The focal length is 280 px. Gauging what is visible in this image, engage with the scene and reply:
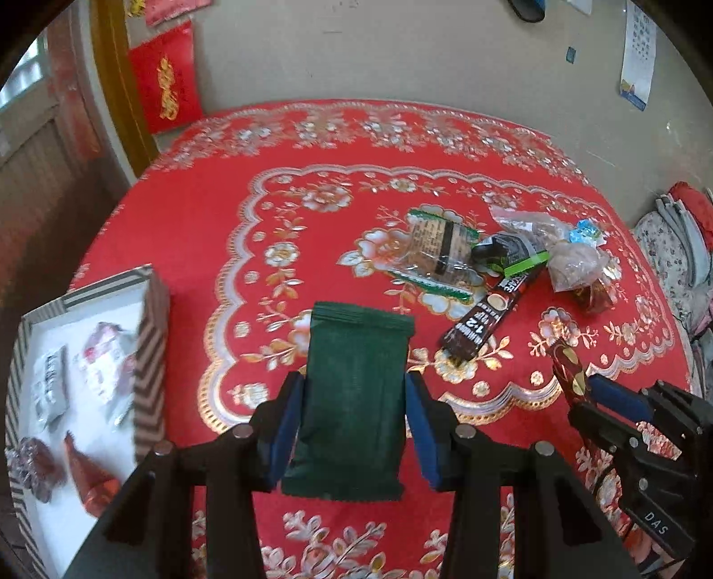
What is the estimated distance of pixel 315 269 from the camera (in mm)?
210

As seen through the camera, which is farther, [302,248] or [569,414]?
[302,248]

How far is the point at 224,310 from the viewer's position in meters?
0.185

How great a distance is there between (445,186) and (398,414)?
0.865ft

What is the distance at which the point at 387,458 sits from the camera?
98 millimetres

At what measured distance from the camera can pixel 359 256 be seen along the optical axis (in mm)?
220

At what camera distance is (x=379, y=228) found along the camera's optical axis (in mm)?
240

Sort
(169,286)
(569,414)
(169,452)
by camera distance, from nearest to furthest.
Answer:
1. (169,452)
2. (569,414)
3. (169,286)

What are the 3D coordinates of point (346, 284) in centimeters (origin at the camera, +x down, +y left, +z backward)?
(-0.3, 0.7, -20.3)

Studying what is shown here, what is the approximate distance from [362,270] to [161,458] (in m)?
0.181

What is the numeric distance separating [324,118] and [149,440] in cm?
48.1

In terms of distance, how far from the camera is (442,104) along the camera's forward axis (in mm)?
504

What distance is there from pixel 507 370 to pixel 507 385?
1.2cm

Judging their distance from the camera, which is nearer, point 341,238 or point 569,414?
point 569,414

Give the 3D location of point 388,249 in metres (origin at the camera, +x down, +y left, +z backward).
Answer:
(-0.033, -0.026, -0.225)

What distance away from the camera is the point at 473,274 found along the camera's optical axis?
21.6 centimetres

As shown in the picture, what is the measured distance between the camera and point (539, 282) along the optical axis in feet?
0.712

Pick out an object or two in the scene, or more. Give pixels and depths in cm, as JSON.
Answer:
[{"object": "red tablecloth", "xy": [186, 232], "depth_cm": 23.3}, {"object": "dark green snack packet", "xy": [354, 402], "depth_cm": 11.0}, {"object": "striped box", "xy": [150, 322], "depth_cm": 14.7}]
